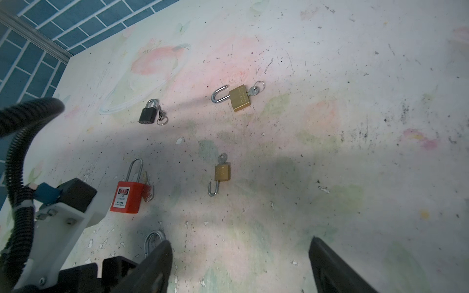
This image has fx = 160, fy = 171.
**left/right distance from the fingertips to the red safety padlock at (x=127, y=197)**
Left: 17.0 cm

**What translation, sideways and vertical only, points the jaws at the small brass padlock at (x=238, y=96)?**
Right: 0.3 cm, then up: 4.7 cm

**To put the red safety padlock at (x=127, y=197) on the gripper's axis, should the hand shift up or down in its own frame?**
Down

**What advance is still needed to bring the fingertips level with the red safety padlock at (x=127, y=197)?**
Approximately 14.0 cm

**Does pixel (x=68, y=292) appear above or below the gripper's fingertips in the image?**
Below

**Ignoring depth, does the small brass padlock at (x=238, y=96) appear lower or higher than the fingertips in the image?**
Higher

